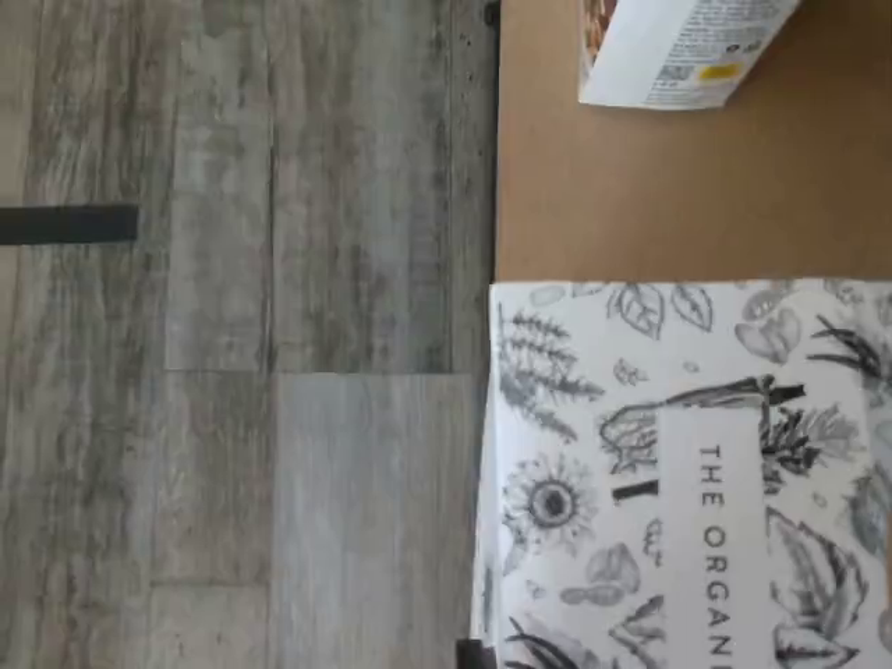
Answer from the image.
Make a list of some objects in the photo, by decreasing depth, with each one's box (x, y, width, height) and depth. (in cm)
1. black strip: [0, 205, 139, 40], 40.6 cm
2. white food package: [580, 0, 220, 110], 29.1 cm

